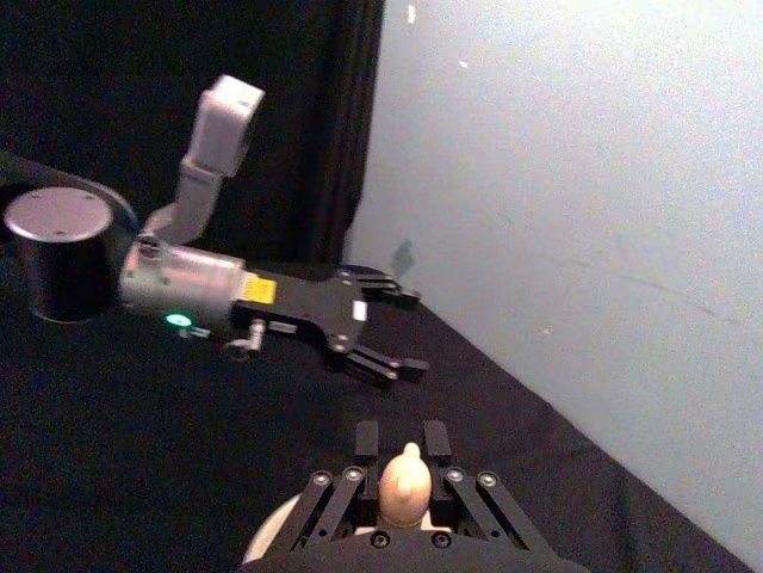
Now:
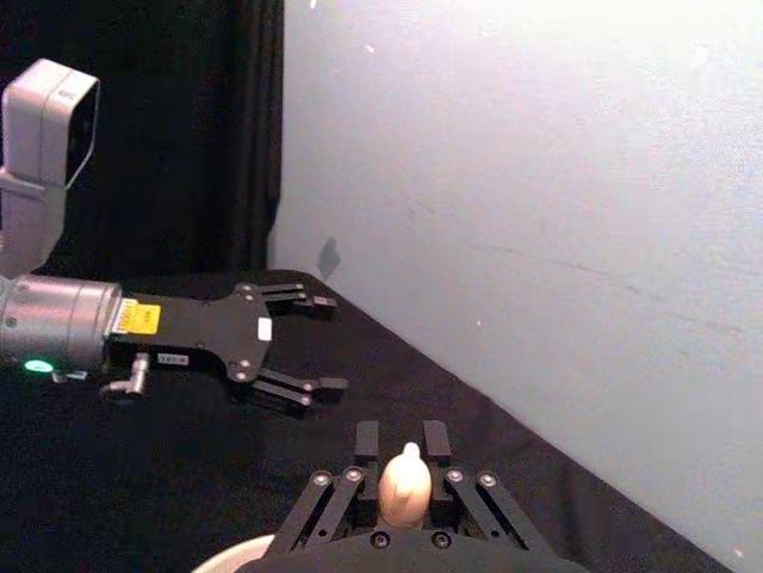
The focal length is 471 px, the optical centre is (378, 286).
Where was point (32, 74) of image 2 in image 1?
[222, 87]
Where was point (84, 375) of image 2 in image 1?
[206, 333]
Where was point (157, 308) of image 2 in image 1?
[274, 283]
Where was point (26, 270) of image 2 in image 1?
[181, 241]
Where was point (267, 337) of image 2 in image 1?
[361, 317]
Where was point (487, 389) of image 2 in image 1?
[548, 395]
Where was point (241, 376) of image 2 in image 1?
[339, 347]
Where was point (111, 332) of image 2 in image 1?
[237, 298]
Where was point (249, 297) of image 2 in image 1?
[347, 282]
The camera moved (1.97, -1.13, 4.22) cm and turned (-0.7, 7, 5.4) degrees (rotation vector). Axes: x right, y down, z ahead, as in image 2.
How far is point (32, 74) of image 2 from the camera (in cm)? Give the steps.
In image 1: (222, 87)
Lens distortion: small
Without the rotation = (222, 87) rotated by (0.7, -7, -5.4) degrees = (134, 89)
Parallax in x = 134 - 32 = 102 px
Pixels from centre = 134 - 378 = -244 px
Depth = (focal length · move right - pixels from centre · move ahead) / parallax = (471 · 1.97 - (-244) · 4.22) / 102 = (927.87 - (-1029.68)) / 102 = 1957.55 / 102 = 19.2 cm
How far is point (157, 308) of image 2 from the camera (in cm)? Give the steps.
In image 1: (274, 283)
Lens distortion: small
Without the rotation = (274, 283) rotated by (0.7, -7, -5.4) degrees = (212, 290)
Parallax in x = 212 - 157 = 55 px
Pixels from centre = 212 - 378 = -166 px
Depth = (focal length · move right - pixels from centre · move ahead) / parallax = (471 · 1.97 - (-166) · 4.22) / 55 = (927.87 - (-700.52)) / 55 = 1628.39 / 55 = 29.6 cm
